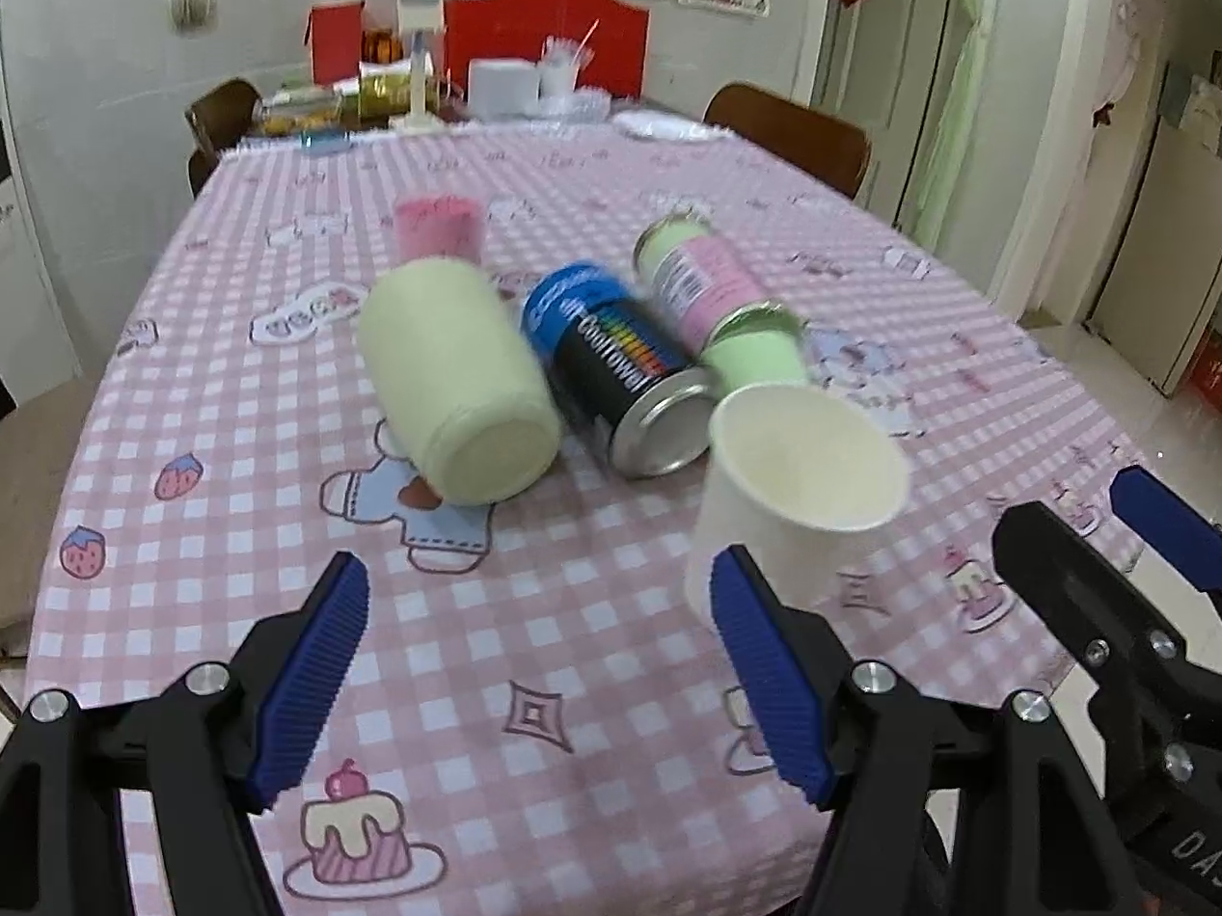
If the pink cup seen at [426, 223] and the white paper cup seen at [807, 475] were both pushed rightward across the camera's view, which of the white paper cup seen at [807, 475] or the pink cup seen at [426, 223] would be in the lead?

the white paper cup

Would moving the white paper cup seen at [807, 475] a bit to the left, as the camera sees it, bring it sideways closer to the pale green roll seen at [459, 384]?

yes

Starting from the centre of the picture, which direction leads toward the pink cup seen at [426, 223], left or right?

left

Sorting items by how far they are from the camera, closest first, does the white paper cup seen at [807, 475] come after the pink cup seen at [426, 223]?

no

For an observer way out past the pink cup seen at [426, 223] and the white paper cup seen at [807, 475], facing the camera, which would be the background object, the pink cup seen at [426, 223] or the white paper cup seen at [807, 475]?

the white paper cup

